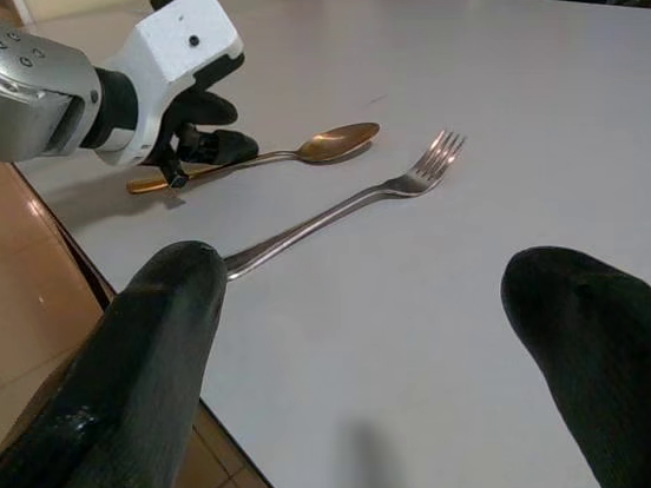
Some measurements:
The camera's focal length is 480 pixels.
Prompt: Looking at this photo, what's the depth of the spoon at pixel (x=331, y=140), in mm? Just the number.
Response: 357

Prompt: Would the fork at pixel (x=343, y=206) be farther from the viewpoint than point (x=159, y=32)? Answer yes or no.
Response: Yes.

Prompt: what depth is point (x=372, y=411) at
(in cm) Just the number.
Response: 18.8

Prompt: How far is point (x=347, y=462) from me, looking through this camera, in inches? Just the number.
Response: 6.8

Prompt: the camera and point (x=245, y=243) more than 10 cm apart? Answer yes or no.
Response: Yes.

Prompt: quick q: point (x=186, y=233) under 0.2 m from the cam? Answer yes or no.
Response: No.

